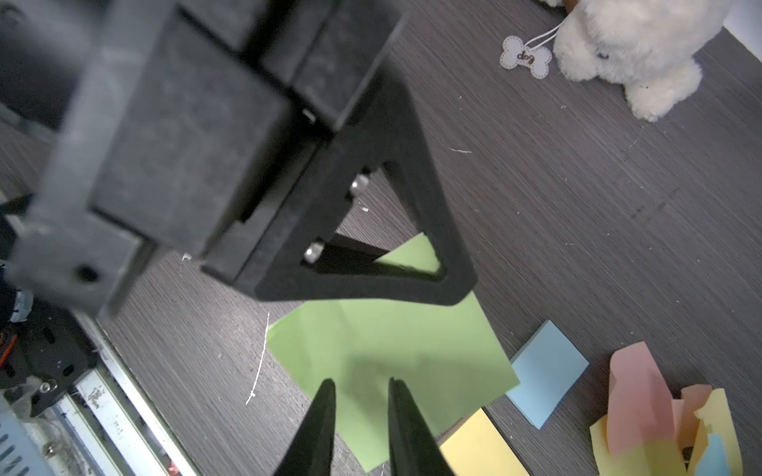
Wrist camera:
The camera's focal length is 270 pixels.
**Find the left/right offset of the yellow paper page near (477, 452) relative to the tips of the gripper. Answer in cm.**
right by 9.6 centimetres

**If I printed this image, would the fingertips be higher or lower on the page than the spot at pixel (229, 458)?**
higher

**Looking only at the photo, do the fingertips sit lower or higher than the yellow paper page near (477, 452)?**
higher

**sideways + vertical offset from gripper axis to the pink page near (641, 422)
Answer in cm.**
right by 24.1 centimetres, down by 15.0 centimetres

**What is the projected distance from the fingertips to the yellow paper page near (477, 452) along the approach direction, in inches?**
2.8 inches

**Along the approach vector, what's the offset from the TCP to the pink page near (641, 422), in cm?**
8.3 centimetres

